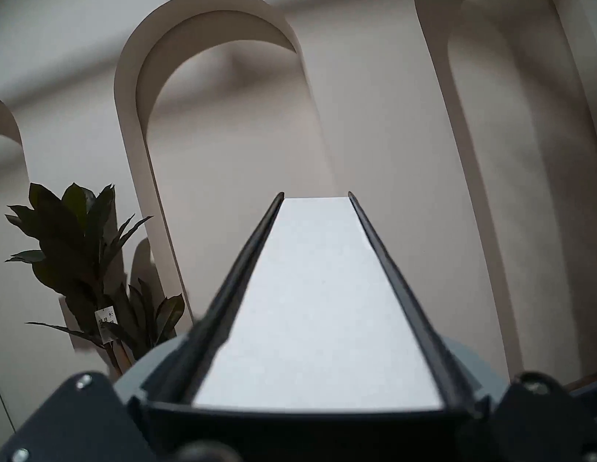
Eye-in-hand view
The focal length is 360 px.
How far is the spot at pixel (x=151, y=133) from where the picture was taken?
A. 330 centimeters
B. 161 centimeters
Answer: B.
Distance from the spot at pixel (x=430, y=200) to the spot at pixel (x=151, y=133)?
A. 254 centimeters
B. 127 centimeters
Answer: B.
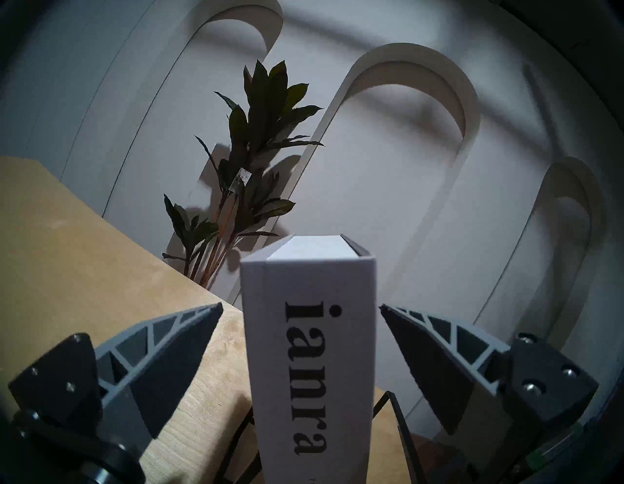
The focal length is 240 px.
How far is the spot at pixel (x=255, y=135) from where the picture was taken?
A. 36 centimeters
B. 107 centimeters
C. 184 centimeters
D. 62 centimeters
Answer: B.
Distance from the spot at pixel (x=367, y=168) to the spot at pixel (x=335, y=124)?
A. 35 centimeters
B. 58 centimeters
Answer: A.
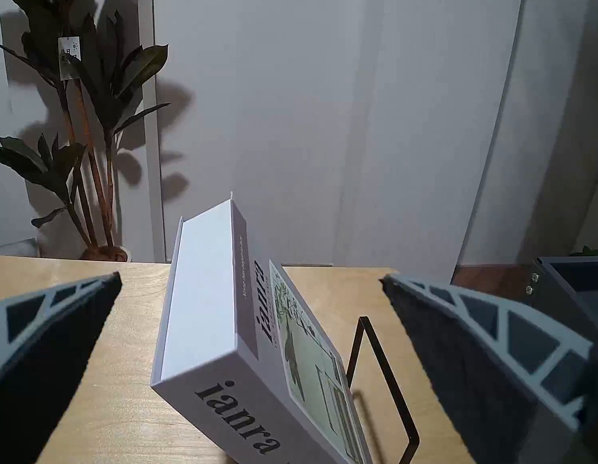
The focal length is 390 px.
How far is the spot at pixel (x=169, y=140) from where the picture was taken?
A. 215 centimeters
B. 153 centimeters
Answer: B.
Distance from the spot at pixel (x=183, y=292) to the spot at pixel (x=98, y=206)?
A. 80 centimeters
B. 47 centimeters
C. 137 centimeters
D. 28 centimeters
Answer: C.
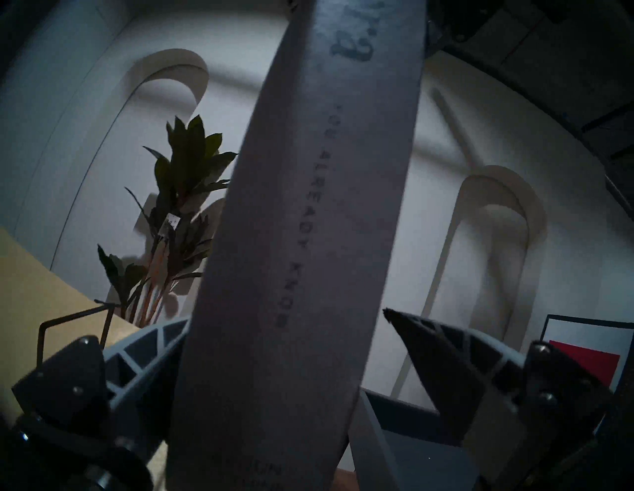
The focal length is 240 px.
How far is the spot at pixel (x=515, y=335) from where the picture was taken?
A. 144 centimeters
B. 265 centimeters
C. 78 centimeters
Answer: A.
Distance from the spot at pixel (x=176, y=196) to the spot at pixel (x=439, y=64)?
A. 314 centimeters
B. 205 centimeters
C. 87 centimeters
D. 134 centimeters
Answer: B.
